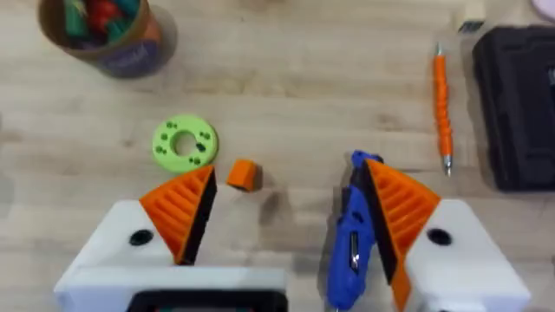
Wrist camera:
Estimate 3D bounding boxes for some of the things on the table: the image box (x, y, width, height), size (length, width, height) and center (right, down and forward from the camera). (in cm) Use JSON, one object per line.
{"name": "orange block", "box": [226, 159, 32, 33], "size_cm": [3.8, 2.5, 9.0], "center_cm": [-4.2, 2.7, 40.9]}
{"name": "green ring", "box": [152, 115, 66, 58], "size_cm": [8.9, 8.0, 2.3], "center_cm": [-13.0, -1.5, 45.6]}

